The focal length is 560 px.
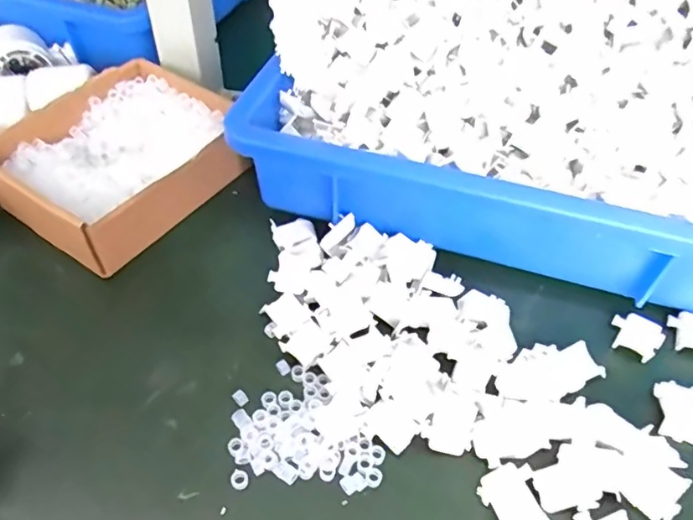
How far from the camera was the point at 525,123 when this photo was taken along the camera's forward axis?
0.419 metres

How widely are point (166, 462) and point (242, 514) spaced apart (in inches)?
2.04

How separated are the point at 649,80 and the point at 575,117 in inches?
2.15

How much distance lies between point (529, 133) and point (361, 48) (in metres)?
0.138

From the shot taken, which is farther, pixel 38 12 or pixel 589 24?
pixel 38 12

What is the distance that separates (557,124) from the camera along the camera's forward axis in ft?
1.384

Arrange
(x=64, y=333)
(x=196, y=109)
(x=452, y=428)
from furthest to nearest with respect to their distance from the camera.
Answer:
1. (x=196, y=109)
2. (x=64, y=333)
3. (x=452, y=428)

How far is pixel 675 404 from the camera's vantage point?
1.107 ft

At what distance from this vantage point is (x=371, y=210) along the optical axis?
1.296ft

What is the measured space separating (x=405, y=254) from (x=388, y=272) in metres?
0.022

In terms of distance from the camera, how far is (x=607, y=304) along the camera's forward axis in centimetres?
38.8

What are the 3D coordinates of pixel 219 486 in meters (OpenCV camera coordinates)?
(-0.069, 0.122, 0.300)

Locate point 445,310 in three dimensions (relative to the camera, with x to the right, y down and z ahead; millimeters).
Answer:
(65, 33, 374)

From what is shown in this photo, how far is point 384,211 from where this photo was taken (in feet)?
1.292

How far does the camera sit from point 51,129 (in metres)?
0.440

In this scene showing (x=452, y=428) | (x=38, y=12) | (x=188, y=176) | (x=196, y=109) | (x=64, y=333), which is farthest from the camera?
(x=38, y=12)

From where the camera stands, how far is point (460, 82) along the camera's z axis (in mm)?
414

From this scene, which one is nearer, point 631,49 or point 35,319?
point 35,319

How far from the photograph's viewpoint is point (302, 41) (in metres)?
0.400

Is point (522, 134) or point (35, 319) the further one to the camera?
point (522, 134)

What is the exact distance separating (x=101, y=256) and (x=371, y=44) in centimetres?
24.8

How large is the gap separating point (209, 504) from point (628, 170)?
1.115ft

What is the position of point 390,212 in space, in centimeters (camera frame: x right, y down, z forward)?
(3.0, -3.3, 39.3)
